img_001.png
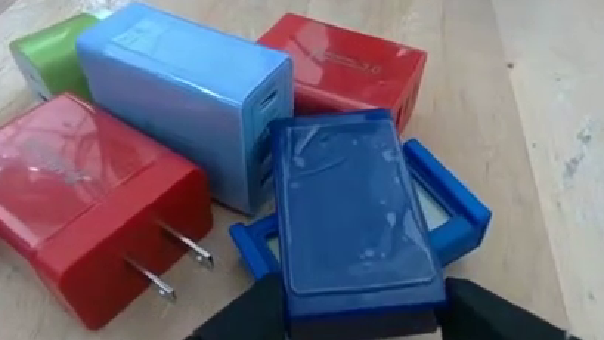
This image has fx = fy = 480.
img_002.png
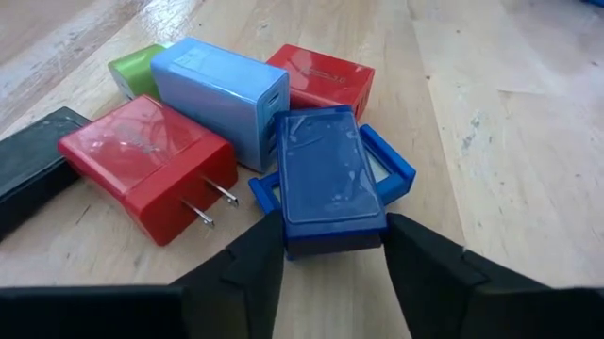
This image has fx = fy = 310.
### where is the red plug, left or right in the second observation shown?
left

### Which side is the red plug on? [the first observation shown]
left

